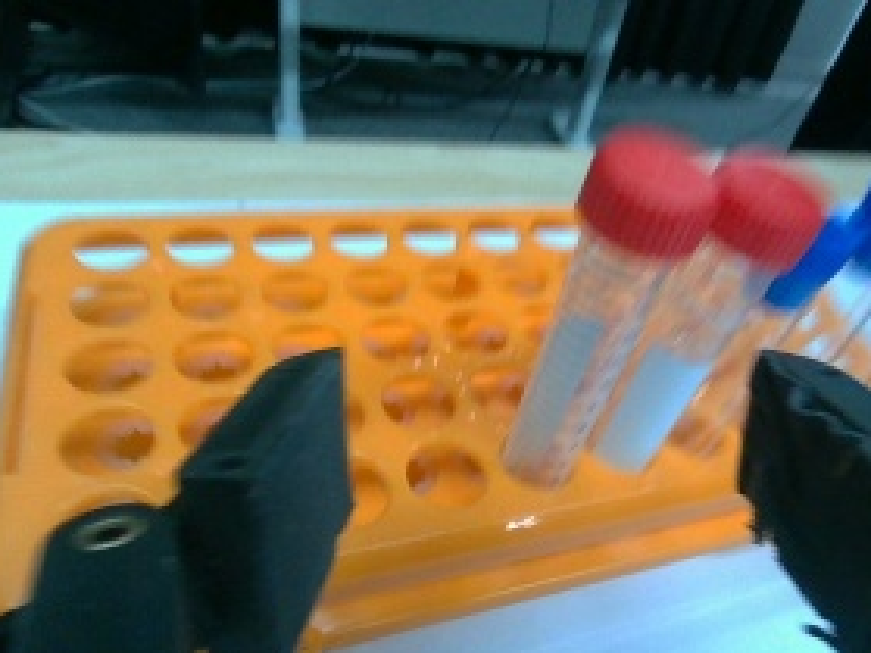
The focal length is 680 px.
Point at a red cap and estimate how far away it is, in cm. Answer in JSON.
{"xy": [647, 201], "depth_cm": 10.0}
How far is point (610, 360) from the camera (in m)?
0.129
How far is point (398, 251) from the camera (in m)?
0.206
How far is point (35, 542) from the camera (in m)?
0.123
